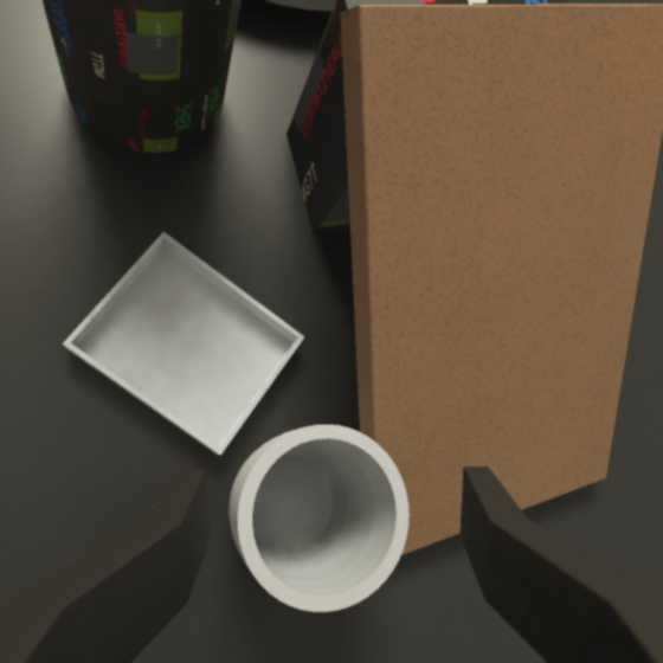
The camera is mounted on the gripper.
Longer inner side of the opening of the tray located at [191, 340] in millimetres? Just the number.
67
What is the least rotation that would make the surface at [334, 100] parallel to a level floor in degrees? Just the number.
90
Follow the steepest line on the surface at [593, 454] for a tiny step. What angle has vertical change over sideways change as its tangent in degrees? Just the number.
33
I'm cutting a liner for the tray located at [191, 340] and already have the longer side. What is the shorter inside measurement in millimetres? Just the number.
54
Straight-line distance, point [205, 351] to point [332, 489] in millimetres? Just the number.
76
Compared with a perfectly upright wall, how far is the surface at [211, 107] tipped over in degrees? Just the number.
0
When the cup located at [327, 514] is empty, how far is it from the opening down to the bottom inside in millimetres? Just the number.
53
